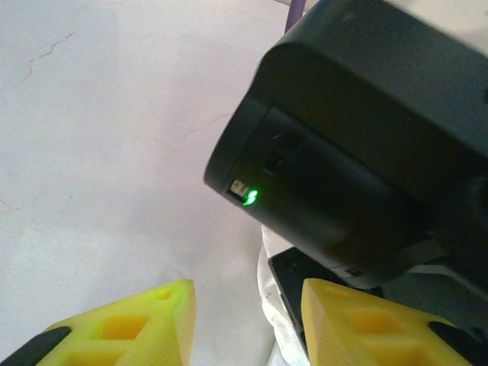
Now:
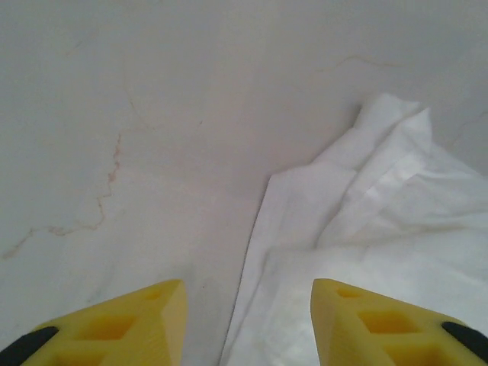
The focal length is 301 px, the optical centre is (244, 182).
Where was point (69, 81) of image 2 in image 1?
out of view
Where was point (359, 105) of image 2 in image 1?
hidden
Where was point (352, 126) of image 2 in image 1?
hidden
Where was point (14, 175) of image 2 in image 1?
out of view
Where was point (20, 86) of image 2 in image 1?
out of view
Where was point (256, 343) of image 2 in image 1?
out of view
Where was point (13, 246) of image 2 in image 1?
out of view
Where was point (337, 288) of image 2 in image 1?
on the gripper
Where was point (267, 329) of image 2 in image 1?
out of view
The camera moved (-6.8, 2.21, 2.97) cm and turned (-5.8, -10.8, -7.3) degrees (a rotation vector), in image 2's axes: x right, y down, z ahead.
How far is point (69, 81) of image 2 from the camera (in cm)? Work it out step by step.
Match in image 1: out of view, so can't triangulate
Depth by eye ≈ 26.7 cm
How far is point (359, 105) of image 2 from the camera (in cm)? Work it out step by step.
Match in image 1: hidden, so can't triangulate
Depth by eye ≈ 32.8 cm
